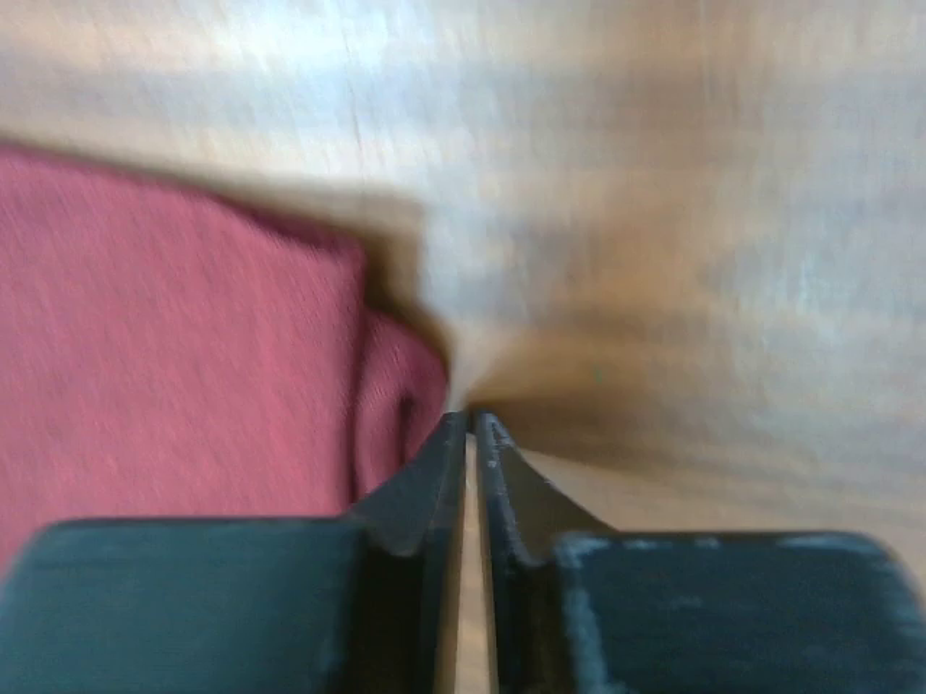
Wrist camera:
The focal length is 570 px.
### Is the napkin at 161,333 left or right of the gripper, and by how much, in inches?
Left 3.7 inches.

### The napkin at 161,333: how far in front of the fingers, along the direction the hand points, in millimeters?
Around 32 millimeters.

